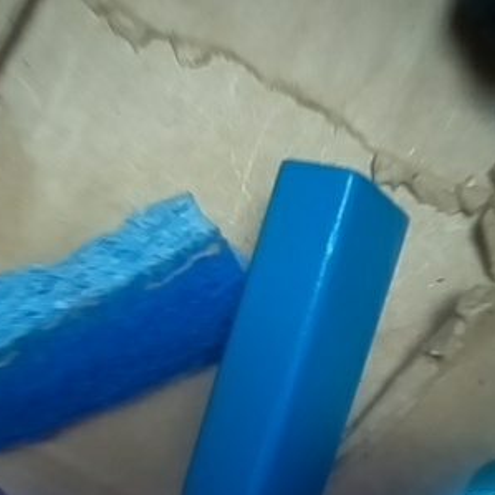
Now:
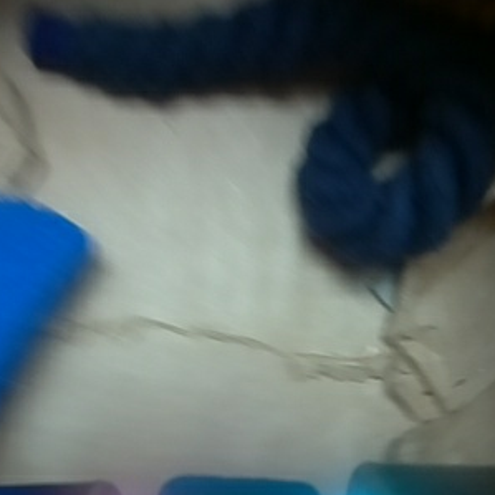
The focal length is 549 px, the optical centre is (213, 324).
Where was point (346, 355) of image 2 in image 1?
[442, 176]
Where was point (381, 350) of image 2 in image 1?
[484, 185]
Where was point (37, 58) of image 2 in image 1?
out of view
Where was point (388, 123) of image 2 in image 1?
out of view
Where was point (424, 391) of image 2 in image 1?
out of view
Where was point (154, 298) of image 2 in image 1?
[245, 27]
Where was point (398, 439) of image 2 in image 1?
[462, 293]
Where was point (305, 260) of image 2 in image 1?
[439, 52]
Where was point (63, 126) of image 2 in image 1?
out of view
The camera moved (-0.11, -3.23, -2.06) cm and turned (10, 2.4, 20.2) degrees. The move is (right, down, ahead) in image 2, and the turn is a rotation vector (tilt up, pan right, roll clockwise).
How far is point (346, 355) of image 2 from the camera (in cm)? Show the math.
In image 1: (442, 176)
Lens distortion: small
Without the rotation = (442, 176) rotated by (-10, -2.4, -20.2) degrees = (362, 213)
Disparity in y = 213 - 355 = -142 px
Pixels from centre = 213 - 324 = -111 px
Depth = (focal length * move down - pixels from centre * move ahead) / disparity = (549 * (-3.23) - (-111) * (-2.06)) / (-142) = (-1773.27 - 228.66) / (-142) = -2001.93 / (-142) = 14.1 cm
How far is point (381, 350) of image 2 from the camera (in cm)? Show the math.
In image 1: (484, 185)
Lens distortion: too large to triangulate
Depth by eye ≈ 13.8 cm
